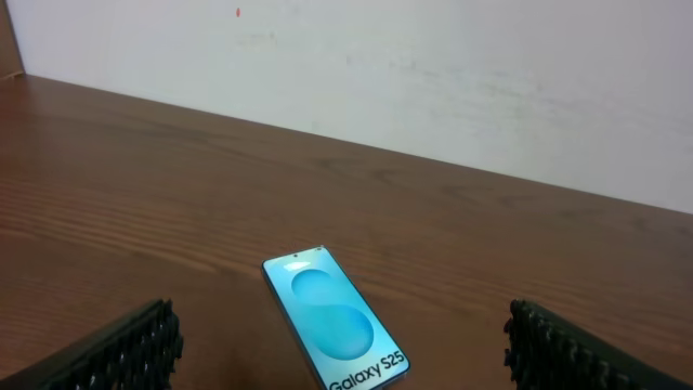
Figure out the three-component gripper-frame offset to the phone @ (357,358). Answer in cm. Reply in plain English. I'd say 0.7 cm right, 15.0 cm down and 10.9 cm forward.
